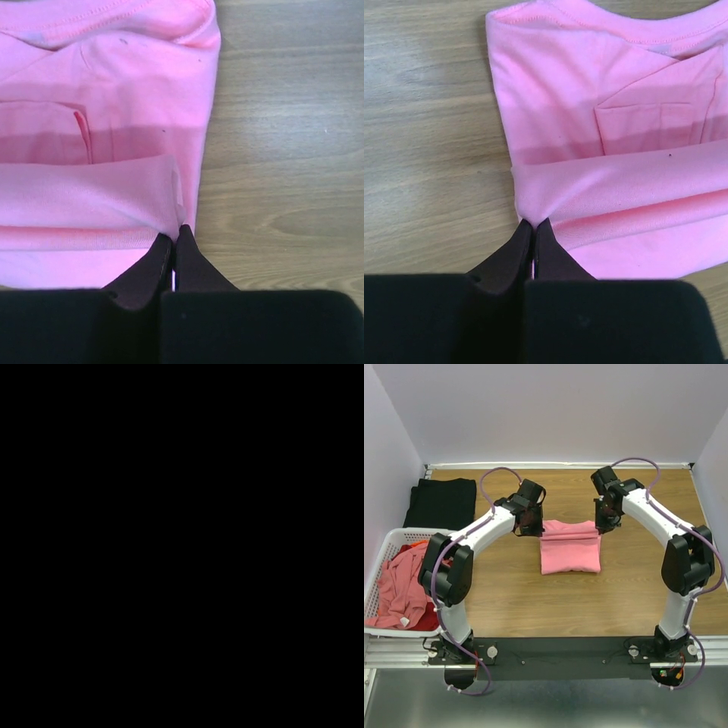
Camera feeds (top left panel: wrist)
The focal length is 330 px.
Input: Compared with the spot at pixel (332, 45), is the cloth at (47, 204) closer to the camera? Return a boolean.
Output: True
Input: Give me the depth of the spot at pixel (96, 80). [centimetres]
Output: I'd estimate 20.2 cm.
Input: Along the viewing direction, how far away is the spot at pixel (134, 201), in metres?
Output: It's roughly 0.154 m from the lens.
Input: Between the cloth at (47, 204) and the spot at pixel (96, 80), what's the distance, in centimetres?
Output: That's roughly 8.5 cm.
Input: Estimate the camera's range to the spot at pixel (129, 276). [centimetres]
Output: Close to 8.9 cm.
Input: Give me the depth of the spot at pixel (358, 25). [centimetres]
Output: About 18.4 cm from the camera.
